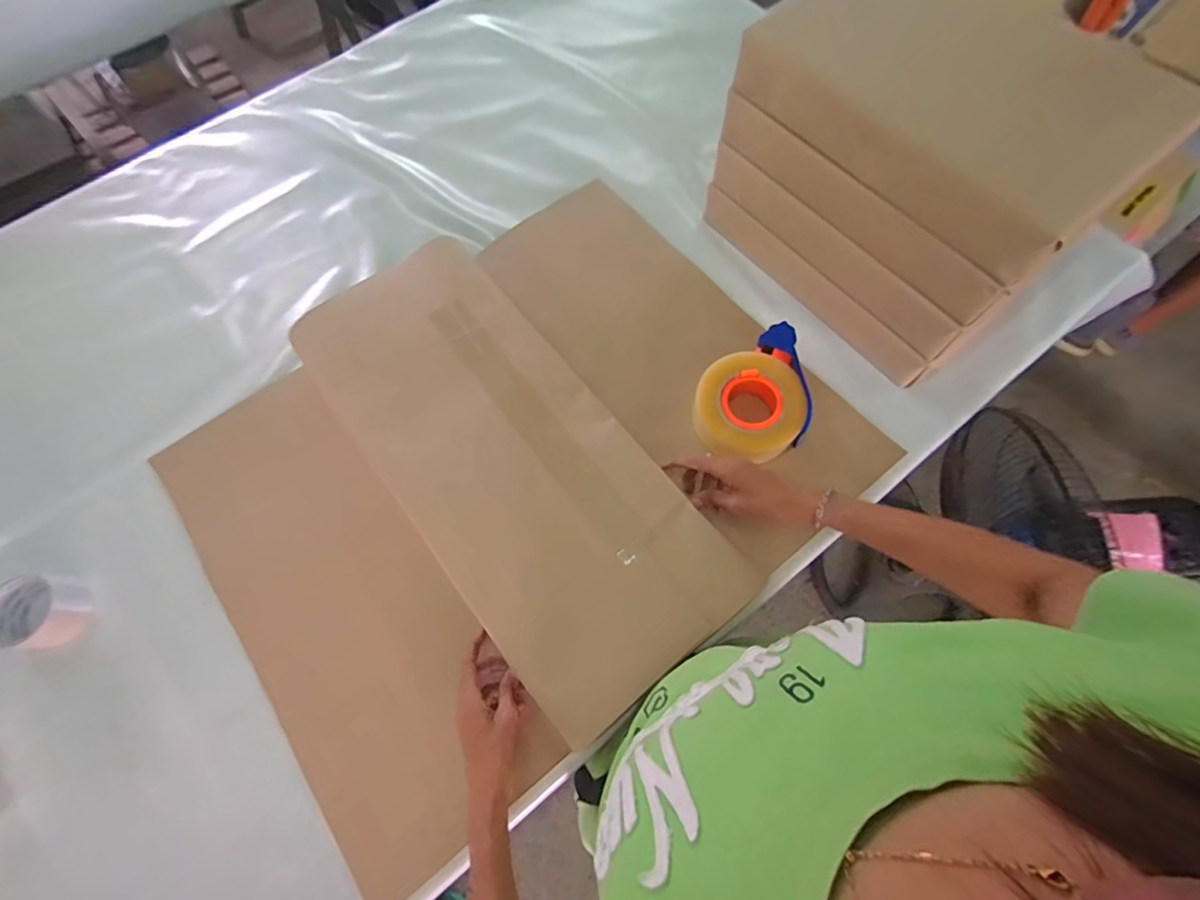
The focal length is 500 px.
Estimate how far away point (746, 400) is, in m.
0.612
